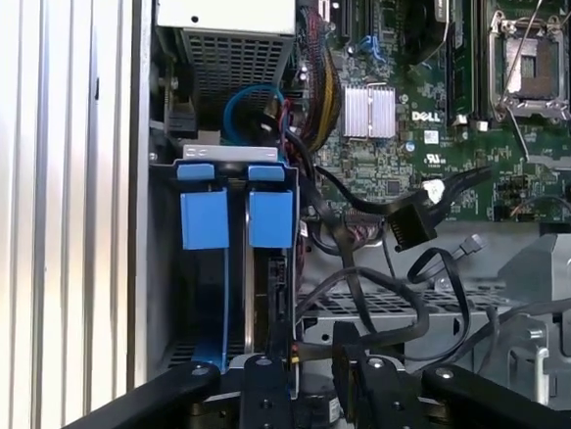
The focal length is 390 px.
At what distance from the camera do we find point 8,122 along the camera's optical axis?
1.015ft

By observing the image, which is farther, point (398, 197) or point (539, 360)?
point (398, 197)

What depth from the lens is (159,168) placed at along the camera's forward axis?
0.178 meters

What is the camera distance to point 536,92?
1.157 feet

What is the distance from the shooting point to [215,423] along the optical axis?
0.102 metres

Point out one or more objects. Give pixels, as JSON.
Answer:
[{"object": "disk wire", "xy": [398, 335]}]

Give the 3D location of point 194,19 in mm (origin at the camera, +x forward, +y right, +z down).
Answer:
(171, -40, -87)

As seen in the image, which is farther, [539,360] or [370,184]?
[370,184]

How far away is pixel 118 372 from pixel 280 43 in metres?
0.287

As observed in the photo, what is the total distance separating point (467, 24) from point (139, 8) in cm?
27.1

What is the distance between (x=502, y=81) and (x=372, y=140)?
0.444ft

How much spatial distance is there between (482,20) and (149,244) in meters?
0.347

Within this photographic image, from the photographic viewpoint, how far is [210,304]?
0.315m

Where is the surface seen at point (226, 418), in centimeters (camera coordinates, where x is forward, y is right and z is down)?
(10.3, -1.6, 5.5)

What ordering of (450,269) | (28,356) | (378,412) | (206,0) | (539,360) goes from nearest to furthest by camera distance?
(378,412) < (206,0) < (539,360) < (450,269) < (28,356)

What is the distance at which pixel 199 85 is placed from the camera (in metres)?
0.236

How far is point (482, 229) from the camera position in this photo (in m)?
0.352

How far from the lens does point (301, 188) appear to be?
0.755ft
